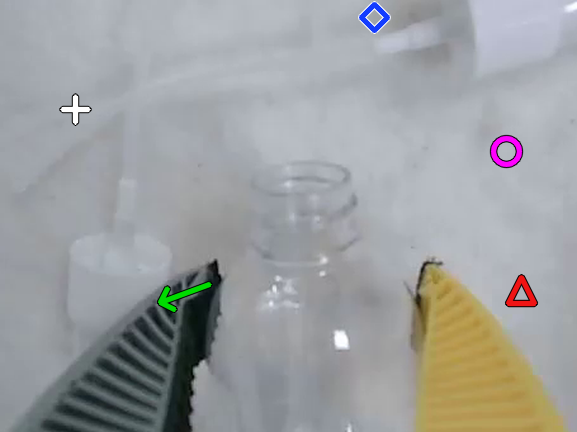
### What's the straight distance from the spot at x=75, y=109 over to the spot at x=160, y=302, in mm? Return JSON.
{"estimate_mm": 64}

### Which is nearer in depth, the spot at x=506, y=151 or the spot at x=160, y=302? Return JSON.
{"estimate": "spot at x=160, y=302"}

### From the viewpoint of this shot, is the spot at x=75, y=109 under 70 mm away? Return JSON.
{"estimate": false}

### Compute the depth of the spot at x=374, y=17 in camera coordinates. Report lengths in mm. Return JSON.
{"estimate_mm": 135}

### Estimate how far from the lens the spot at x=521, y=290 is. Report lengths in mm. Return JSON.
{"estimate_mm": 146}

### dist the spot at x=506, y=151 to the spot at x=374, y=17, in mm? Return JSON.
{"estimate_mm": 45}

